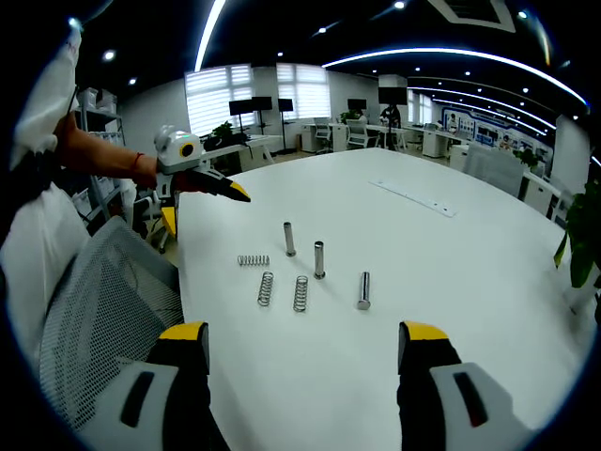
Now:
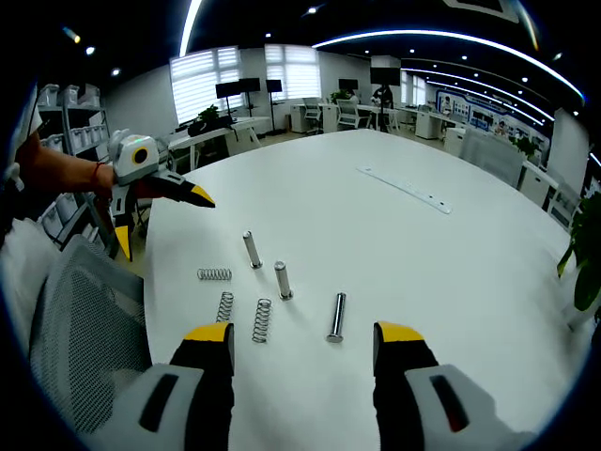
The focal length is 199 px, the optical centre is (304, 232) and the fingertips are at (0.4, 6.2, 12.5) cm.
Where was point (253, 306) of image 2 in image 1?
[291, 284]
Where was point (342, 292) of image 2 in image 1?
[366, 271]
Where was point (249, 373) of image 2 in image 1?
[290, 337]
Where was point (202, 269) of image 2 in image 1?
[241, 255]
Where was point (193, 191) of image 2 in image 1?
[232, 186]
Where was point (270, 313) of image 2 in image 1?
[307, 288]
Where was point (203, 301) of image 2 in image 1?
[243, 282]
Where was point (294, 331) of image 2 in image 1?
[328, 302]
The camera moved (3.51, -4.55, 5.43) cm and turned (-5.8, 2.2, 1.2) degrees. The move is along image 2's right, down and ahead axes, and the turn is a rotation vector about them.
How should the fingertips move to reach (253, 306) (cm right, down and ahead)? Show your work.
In image 1: (291, 284)
Lens distortion: too large to triangulate
Estimated depth ~ 22.9 cm
Right of the camera ~ -6.3 cm
Down from the camera ~ 9.2 cm
Offset = (right, down, depth) - fingertips = (-6.3, 9.2, 22.9) - (0.4, 6.2, 12.5) = (-6.7, 3.0, 10.4) cm
Would the fingertips close on that exact spot? no
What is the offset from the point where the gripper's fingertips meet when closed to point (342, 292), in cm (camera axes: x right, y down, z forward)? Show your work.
In image 1: (366, 271)
Lens distortion: small
With the camera's turn undone = (366, 271) rotated by (5.8, -2.2, -1.2) degrees = (357, 249)
Disparity in y = 249 - 292 = -43 px
Pixels from centre = 249 - 232 = 17 px
Depth = (focal length * move down - pixels from centre * move ahead) / disparity = (199 * (-4.55) - 17 * 5.43) / (-43) = (-905.45 - 92.31) / (-43) = -997.76 / (-43) = 23.2 cm
Right of the camera ~ 4.7 cm
Down from the camera ~ 7.3 cm
Offset = (right, down, depth) - fingertips = (4.7, 7.3, 23.2) - (0.4, 6.2, 12.5) = (4.3, 1.1, 10.7) cm
Would the fingertips close on that exact spot? no
